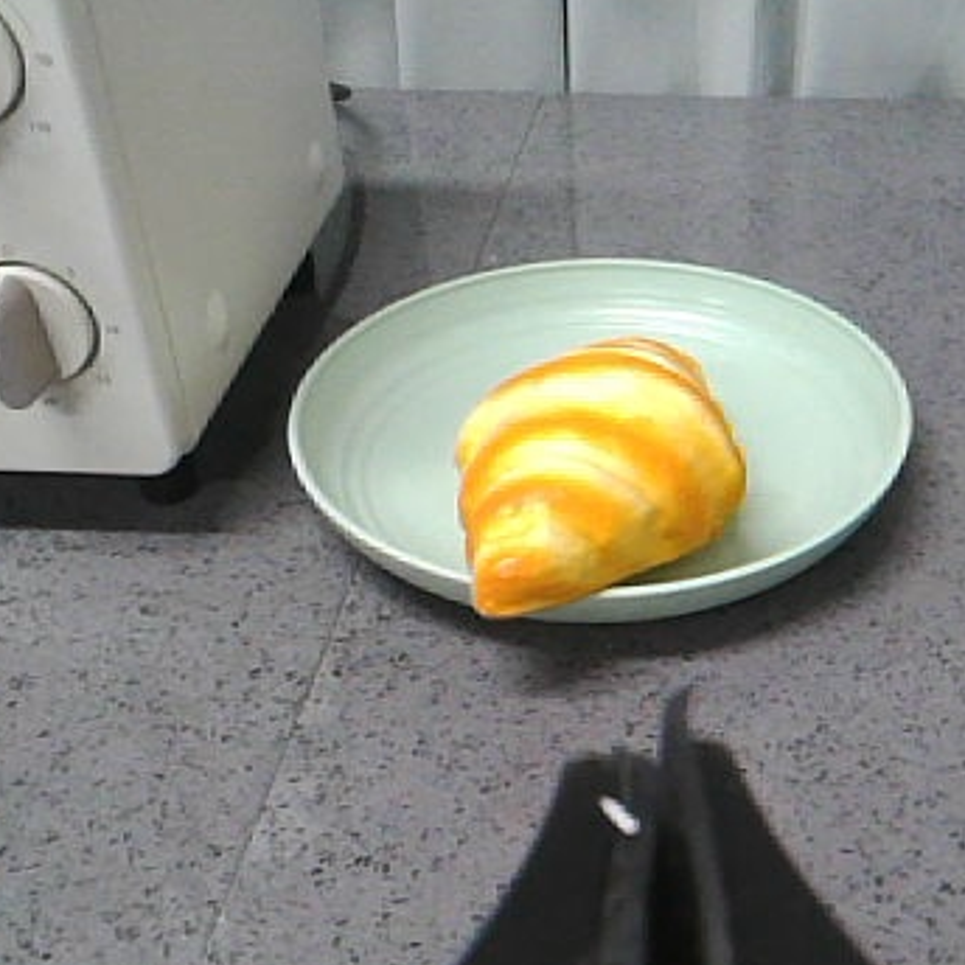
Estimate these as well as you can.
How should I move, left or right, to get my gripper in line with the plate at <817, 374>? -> Right
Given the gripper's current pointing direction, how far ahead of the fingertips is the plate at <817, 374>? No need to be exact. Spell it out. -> Thirty-six centimetres
